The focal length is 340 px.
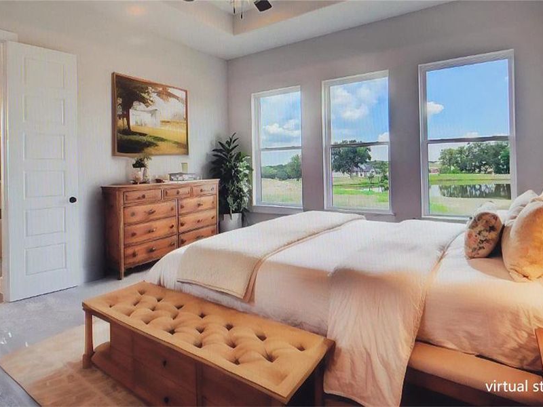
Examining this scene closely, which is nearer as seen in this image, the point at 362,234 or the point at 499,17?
the point at 362,234

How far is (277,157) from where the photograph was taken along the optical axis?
17.7 ft

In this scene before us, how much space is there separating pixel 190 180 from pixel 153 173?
51 cm

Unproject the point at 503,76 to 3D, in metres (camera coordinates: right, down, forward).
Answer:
(2.49, -1.36, 3.62)

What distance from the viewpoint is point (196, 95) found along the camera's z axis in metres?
5.18

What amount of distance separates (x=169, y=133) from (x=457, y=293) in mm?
4182

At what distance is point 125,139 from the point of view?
4240 millimetres

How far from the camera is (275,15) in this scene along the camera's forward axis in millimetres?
4277

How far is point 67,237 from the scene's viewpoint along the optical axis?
366 centimetres

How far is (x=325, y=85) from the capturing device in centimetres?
477

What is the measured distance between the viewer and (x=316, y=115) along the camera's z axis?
4839mm

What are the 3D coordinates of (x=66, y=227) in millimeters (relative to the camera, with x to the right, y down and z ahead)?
(-2201, 258, 3653)

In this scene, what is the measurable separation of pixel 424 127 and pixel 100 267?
4240mm

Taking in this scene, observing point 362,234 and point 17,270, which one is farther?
point 17,270

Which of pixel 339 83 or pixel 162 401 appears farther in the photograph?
pixel 339 83

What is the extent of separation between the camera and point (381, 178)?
14.6 ft

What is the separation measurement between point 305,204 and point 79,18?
140 inches

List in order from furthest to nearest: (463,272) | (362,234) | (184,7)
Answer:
(184,7)
(362,234)
(463,272)

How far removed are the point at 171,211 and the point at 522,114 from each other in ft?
13.5

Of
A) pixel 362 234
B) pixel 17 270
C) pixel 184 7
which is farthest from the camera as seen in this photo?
pixel 184 7

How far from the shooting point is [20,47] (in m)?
3.22

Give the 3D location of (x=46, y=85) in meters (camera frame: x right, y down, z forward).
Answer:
(-2.26, -1.19, 3.42)

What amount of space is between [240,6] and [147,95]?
1672 millimetres
